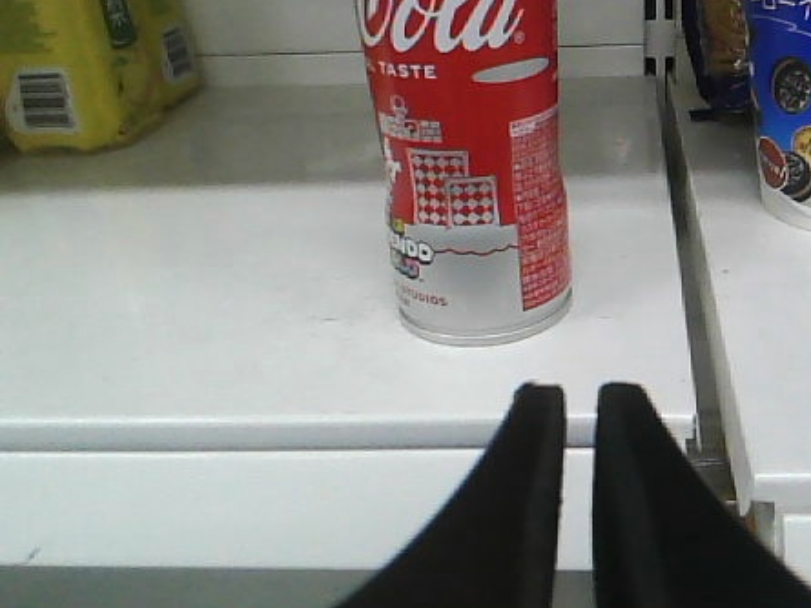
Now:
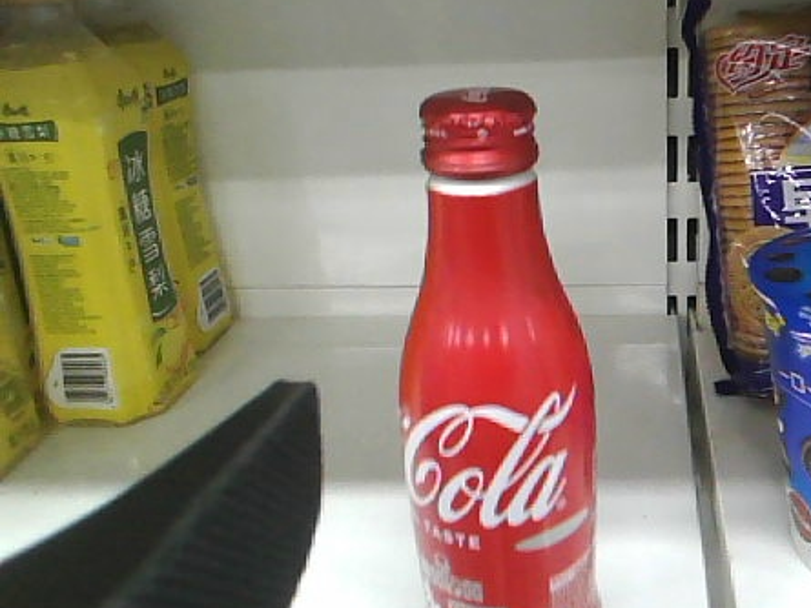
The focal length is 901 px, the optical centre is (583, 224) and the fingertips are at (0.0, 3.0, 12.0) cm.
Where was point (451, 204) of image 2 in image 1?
out of view
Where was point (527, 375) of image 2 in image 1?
out of view
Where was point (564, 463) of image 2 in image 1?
out of view
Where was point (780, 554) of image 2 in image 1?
[750, 211]
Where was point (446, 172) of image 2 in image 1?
out of view
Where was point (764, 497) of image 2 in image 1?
[736, 179]
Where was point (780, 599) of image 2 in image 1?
[748, 238]
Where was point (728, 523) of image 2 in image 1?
[697, 194]
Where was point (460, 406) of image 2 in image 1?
out of view
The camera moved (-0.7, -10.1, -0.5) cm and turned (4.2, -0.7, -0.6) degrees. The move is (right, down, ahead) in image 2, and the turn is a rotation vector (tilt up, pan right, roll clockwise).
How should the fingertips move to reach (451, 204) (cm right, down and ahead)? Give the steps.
In image 1: out of view, so can't triangulate
Estimated depth ≈ 20.8 cm
Right of the camera = (x − centre x) × depth ÷ focal length = (451 − 583) × 20.8 ÷ 901 = -3.0 cm
Down from the camera = (y − centre y) × depth ÷ focal length = (204 − 224) × 20.8 ÷ 901 = -0.5 cm
Offset = (right, down, depth) − fingertips = (-3.0, -0.5, 20.8) − (0.0, 3.0, 12.0) = (-3.0, -3.5, 8.8) cm
Would the fingertips close on that exact spot? no
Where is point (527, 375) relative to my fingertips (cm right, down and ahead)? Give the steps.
In image 1: out of view, so can't triangulate
Estimated depth ≈ 21.7 cm
Right of the camera = (x − centre x) × depth ÷ focal length = (527 − 583) × 21.7 ÷ 901 = -1.3 cm
Down from the camera = (y − centre y) × depth ÷ focal length = (375 − 224) × 21.7 ÷ 901 = 3.6 cm
Offset = (right, down, depth) − fingertips = (-1.3, 3.6, 21.7) − (0.0, 3.0, 12.0) = (-1.3, 0.6, 9.7) cm
Would the fingertips close on that exact spot? no
